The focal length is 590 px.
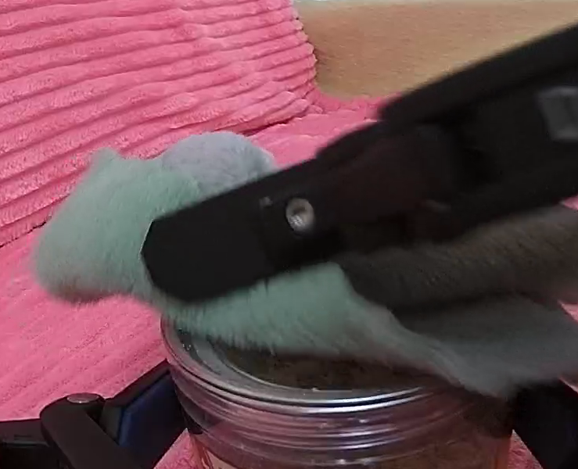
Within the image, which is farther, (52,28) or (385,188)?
(52,28)

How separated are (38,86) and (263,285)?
0.414m

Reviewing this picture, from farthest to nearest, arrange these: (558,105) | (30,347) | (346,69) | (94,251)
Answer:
(346,69) > (30,347) > (94,251) > (558,105)

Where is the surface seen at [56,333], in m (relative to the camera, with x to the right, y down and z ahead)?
(-0.131, 0.055, 0.305)

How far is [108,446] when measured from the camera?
0.083 m

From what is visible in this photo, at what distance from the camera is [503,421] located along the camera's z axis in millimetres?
105

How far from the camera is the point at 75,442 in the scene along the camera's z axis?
8.4 cm

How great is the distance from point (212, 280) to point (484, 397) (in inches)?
2.13

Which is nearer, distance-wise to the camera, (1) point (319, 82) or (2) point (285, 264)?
(2) point (285, 264)

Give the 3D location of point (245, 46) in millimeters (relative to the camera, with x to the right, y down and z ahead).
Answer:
(-57, -229, 687)

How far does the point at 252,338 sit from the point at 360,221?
0.032 metres

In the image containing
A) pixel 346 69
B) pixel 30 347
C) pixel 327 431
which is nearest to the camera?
pixel 327 431

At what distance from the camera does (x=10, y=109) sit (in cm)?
41.9

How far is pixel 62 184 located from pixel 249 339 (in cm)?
41.5

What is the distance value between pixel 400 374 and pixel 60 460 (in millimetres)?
60

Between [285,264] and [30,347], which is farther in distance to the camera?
[30,347]

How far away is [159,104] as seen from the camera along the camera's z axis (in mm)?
557

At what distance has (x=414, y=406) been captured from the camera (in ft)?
0.318

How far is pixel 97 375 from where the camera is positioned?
264 mm

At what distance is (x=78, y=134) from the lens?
47.7 centimetres

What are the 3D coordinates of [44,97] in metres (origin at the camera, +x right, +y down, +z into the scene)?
(-0.204, -0.112, 0.446)

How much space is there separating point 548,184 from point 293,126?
647mm

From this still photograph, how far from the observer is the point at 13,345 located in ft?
0.976
